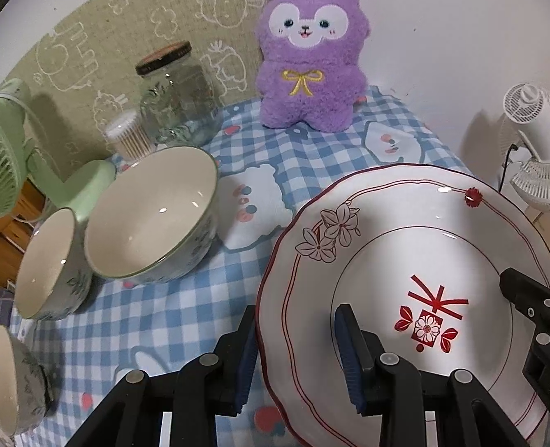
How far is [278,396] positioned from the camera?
3.25 inches

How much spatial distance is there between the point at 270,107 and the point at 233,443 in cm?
33.8

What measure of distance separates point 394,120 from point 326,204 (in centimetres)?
24.2

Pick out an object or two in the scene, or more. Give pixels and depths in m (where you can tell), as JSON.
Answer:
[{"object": "glass jar", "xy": [175, 94]}, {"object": "white plate", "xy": [409, 246], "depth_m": 0.133}, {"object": "purple plush toy", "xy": [311, 61], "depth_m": 0.233}, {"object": "medium bowl", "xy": [47, 263]}, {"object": "small bowl", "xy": [6, 374]}, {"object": "cotton-swab box", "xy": [128, 137], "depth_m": 0.300}]

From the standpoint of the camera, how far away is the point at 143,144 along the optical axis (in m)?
0.329

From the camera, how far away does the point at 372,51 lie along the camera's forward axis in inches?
12.52

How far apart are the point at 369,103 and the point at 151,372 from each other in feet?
1.363

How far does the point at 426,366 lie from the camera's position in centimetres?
9.6

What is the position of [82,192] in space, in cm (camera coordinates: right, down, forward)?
(-29.5, -5.4, 30.3)

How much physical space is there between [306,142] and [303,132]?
0.022m

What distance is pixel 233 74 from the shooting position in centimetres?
33.5

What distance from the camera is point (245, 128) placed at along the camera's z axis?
0.329m

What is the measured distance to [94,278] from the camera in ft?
0.759

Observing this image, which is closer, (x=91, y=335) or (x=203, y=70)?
(x=91, y=335)

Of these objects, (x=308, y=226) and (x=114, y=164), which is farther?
(x=114, y=164)

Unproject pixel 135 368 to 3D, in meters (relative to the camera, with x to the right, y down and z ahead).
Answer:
(-0.124, 0.119, 0.167)

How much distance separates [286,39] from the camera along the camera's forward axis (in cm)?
22.9

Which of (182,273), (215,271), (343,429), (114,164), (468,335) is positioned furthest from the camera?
(114,164)
